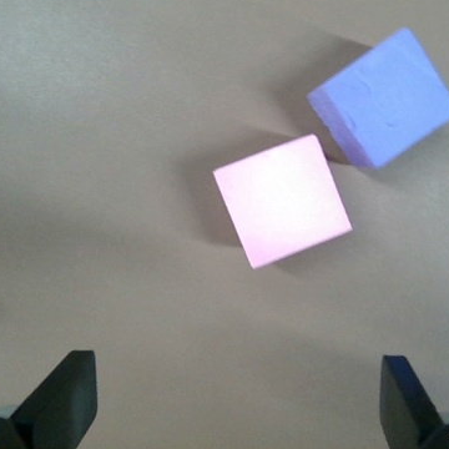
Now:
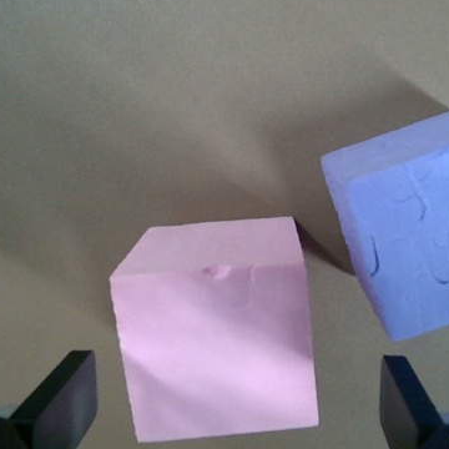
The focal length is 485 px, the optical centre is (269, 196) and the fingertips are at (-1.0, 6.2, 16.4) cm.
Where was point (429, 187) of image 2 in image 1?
[368, 76]
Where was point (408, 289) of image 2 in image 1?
[375, 135]
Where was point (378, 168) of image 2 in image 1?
[338, 74]
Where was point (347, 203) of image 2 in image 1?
[327, 98]
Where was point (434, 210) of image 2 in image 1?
[374, 87]
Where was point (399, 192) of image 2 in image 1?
[353, 83]
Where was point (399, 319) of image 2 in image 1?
[375, 153]
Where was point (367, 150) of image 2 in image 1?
[330, 77]
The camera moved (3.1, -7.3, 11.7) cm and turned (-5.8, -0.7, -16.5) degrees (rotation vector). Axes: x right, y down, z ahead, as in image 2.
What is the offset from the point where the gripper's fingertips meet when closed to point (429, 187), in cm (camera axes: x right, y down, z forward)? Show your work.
Same point in image 1: (368, 76)
Lens distortion: small
With the camera's turn undone = (368, 76) rotated by (5.8, 0.7, 16.5) degrees = (415, 58)
Disparity in y = 58 - 187 = -129 px
Pixels from centre = 58 - 196 = -138 px
Depth = (focal length * move down - pixels from centre * move ahead) / disparity = (485 * (-7.3) - (-138) * 11.7) / (-129) = (-3540.5 - (-1614.6)) / (-129) = -1925.9 / (-129) = 14.9 cm
Right of the camera = (x - centre x) * depth / focal length = (429 - 269) * 14.9 / 485 = 4.9 cm
Down from the camera = (y - centre y) * depth / focal length = (187 - 196) * 14.9 / 485 = -0.3 cm
Offset = (right, down, depth) - fingertips = (4.9, -0.3, 14.9) - (-1.0, 6.2, 16.4) = (5.9, -6.5, -1.5) cm
Between the fingers? no
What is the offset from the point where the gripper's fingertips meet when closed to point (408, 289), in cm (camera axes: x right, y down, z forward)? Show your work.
Same point in image 1: (375, 135)
Lens distortion: small
With the camera's turn undone = (375, 135) rotated by (5.8, 0.7, 16.5) degrees = (403, 119)
Disparity in y = 119 - 289 = -170 px
Pixels from centre = 119 - 196 = -77 px
Depth = (focal length * move down - pixels from centre * move ahead) / disparity = (485 * (-7.3) - (-77) * 11.7) / (-170) = (-3540.5 - (-900.9)) / (-170) = -2639.6 / (-170) = 15.5 cm
Right of the camera = (x - centre x) * depth / focal length = (408 - 269) * 15.5 / 485 = 4.4 cm
Down from the camera = (y - centre y) * depth / focal length = (289 - 196) * 15.5 / 485 = 3.0 cm
Offset = (right, down, depth) - fingertips = (4.4, 3.0, 15.5) - (-1.0, 6.2, 16.4) = (5.4, -3.2, -0.9) cm
Between the fingers? no
